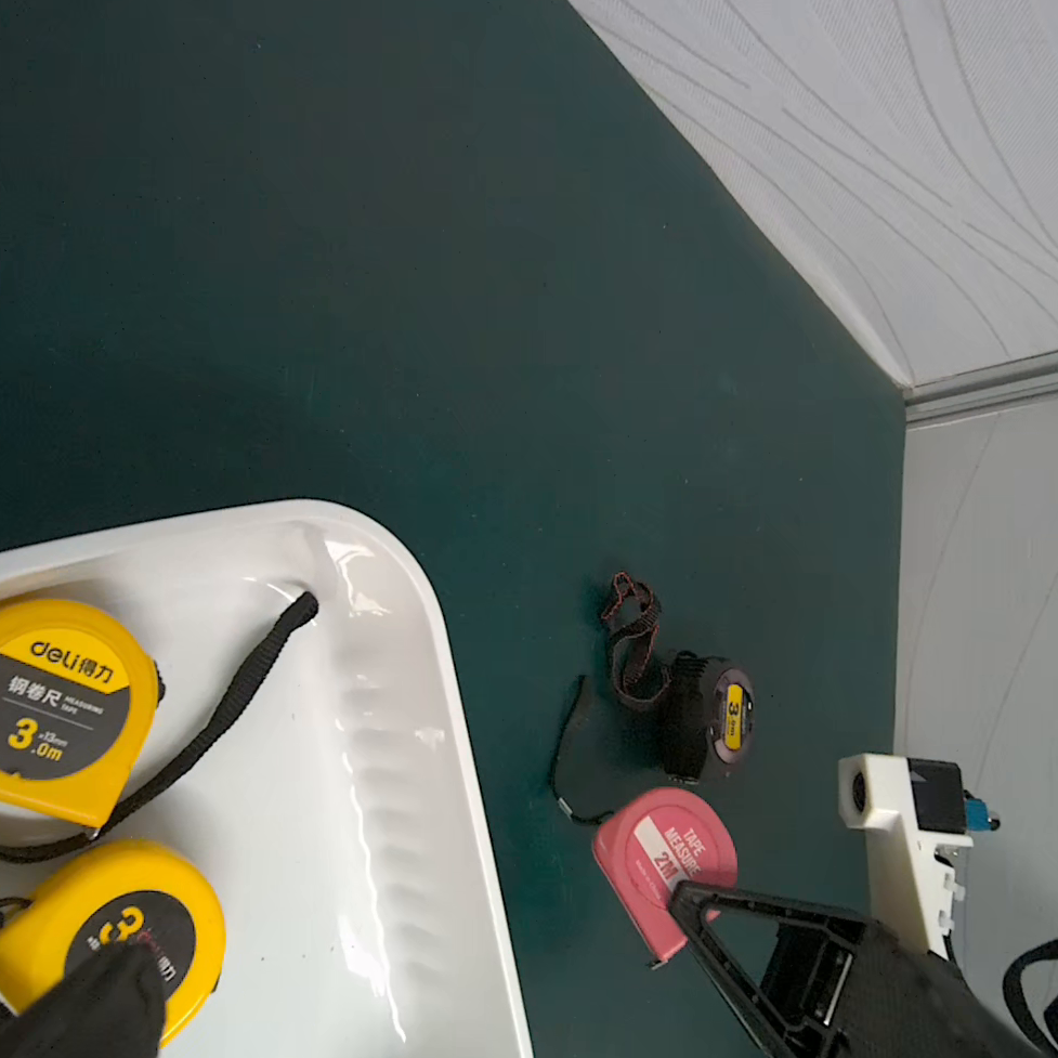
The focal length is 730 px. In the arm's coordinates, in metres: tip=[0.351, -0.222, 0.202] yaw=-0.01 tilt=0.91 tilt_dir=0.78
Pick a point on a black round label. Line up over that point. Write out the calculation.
Black round label: at (142, 916)
Going straight down, the gripper lands at: (121, 809)
Offset right in the picture ~ 0.000 m
Offset up in the picture ~ -0.025 m
Picture right, in the arm's axes = (cos(yaw), sin(yaw)) = (cos(-0.01), sin(-0.01)) = (1.000, -0.010)
Picture up, in the arm's axes = (-sin(yaw), cos(yaw)) = (0.010, 1.000)
Move = offset right * picture right + offset up * picture up = 0.000 * (1.000, -0.010) + (-0.025) * (0.010, 1.000) = (0.000, -0.025) m
Target = tip + move = (0.351, -0.222) + (0.000, -0.025) = (0.351, -0.247) m
Length of the move = sqrt(0.000**2 + (-0.025)**2) = 0.025 m
Lined up to begin with (within 0.02 m)? 0.025 >= 0.02, so no
